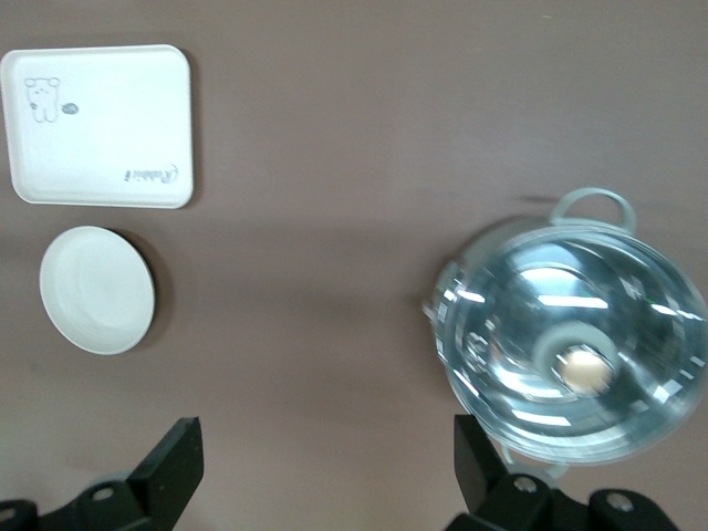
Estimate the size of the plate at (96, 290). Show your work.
Physical size ≈ 19.9 cm
Edges: (97, 228), (97, 353)
Apparent size = 353 - 228 = 125 px
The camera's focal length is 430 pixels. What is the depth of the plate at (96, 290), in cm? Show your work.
Distance = focal length × physical size / apparent size = 430 × 19.9 / 125 = 68.5 cm
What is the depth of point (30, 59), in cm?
63.0
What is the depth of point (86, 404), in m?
0.725
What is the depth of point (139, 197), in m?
0.631
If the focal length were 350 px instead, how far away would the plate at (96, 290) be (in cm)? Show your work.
Distance = focal length × physical size / apparent size = 350 × 19.9 / 125 = 55.7 cm
